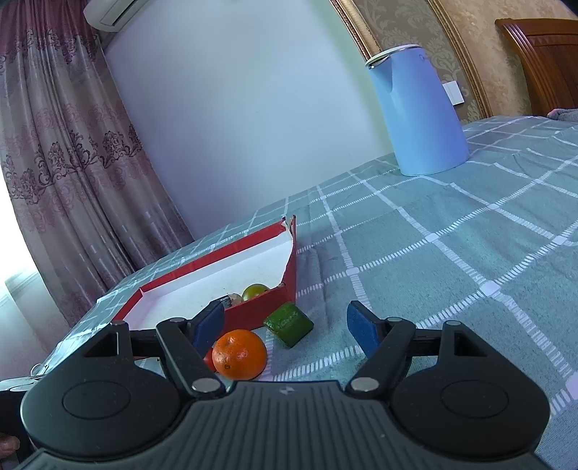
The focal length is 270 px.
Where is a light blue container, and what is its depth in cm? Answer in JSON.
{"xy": [426, 134], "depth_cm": 38.8}
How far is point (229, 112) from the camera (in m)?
1.139
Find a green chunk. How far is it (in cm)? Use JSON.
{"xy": [288, 322], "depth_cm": 20.2}
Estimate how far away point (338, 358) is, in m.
0.171
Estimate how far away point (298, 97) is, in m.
1.033
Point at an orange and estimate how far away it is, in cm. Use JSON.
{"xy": [239, 353], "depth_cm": 18.6}
